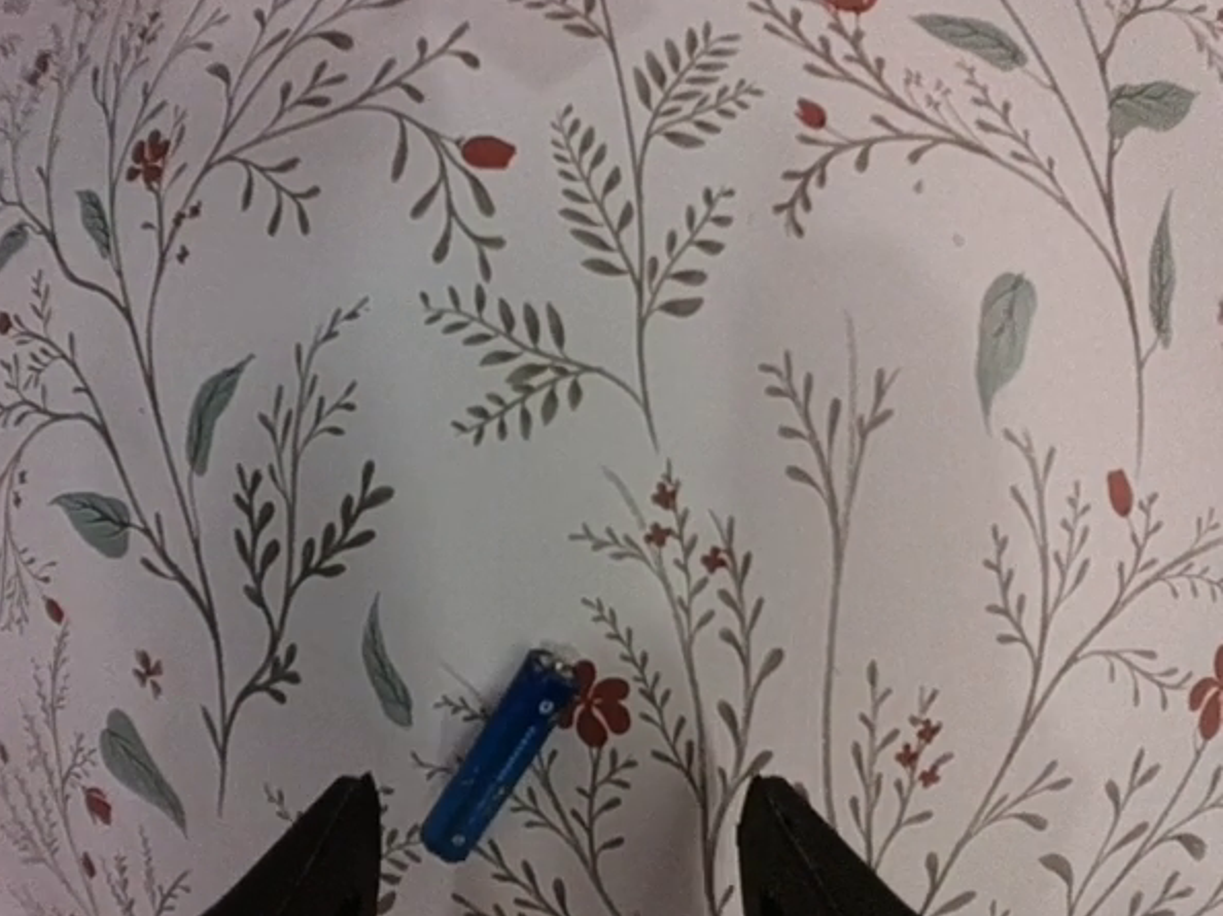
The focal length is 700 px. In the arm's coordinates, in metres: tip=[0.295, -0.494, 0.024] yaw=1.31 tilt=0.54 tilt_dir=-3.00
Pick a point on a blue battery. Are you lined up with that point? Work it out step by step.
Blue battery: at (499, 754)
Going straight down, the gripper lands at: (589, 766)
Gap right in the image ~ -0.014 m
Gap up in the image ~ 0.003 m
Image right, in the arm's axes = (cos(yaw), sin(yaw)) = (cos(1.31), sin(1.31)) = (0.258, 0.966)
Image up, in the arm's axes = (-sin(yaw), cos(yaw)) = (-0.966, 0.258)
Move = gap right * image right + gap up * image up = -0.014 * (0.258, 0.966) + 0.003 * (-0.966, 0.258) = (-0.007, -0.013) m
New position = tip + move = (0.295, -0.494) + (-0.007, -0.013) = (0.288, -0.507) m
Length of the move = sqrt((-0.007)**2 + (-0.013)**2) = 0.015 m
Lined up (within 0.02 m)? 0.015 < 0.02, so yes
